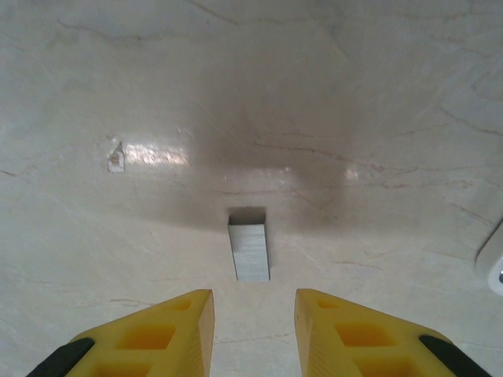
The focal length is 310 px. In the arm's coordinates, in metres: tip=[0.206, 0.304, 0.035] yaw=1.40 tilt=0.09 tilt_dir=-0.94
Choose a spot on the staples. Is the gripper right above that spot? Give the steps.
Staples: pixel (250, 251)
Where the gripper would land: (256, 253)
Error right in the image ~ -0.002 m
Error up in the image ~ 0.001 m
Image right, in the arm's axes = (cos(yaw), sin(yaw)) = (cos(1.40), sin(1.40)) = (0.170, 0.985)
Image up, in the arm's axes = (-sin(yaw), cos(yaw)) = (-0.985, 0.170)
Move = error right * image right + error up * image up = -0.002 * (0.170, 0.985) + 0.001 * (-0.985, 0.170) = (-0.001, -0.002) m
Target = tip + move = (0.206, 0.304) + (-0.001, -0.002) = (0.205, 0.302) m
Length of the move = sqrt((-0.001)**2 + (-0.002)**2) = 0.002 m
Lined up (within 0.02 m)? 0.002 < 0.02, so yes
